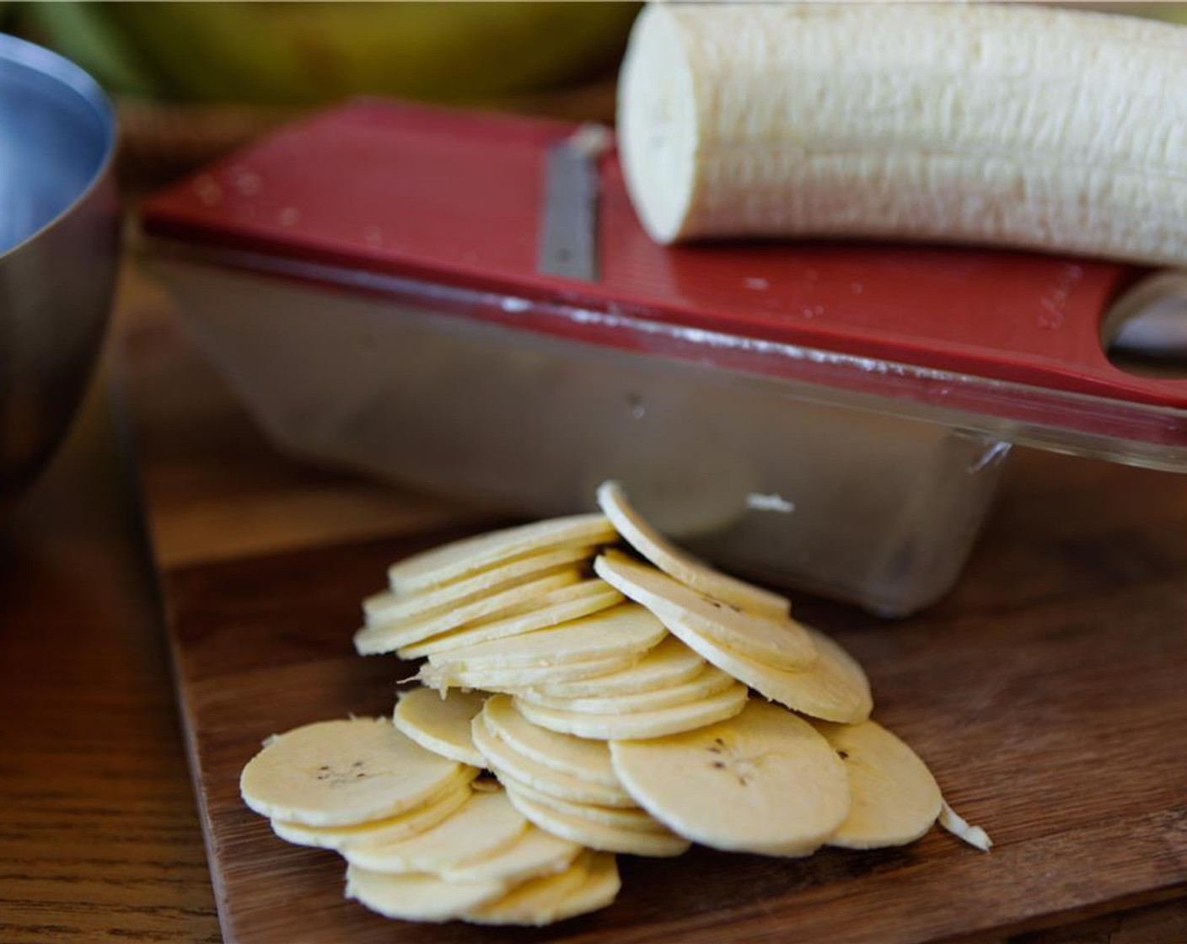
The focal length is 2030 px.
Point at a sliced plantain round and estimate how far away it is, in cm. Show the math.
Position in the image: (741, 783)
Opposite edges: (615, 769), (848, 795)
Size in pixels = √((848 − 615)² + (795 − 769)²) = 234 px
True size ≈ 3.8 cm
Depth = focal length × true size / size in pixels = 2030 × 3.8 / 234 = 33.0 cm
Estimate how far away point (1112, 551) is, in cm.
42.6
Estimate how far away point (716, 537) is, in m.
0.413
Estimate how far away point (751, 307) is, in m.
0.388
